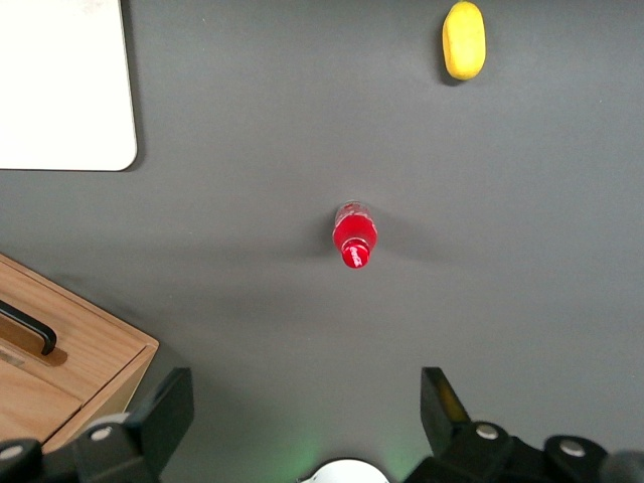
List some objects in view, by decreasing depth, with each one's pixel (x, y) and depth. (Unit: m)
- white rectangular board: [65, 103]; 0.536 m
- wooden drawer cabinet: [97, 362]; 0.534 m
- yellow mango: [464, 45]; 0.437 m
- red bottle: [355, 231]; 0.414 m

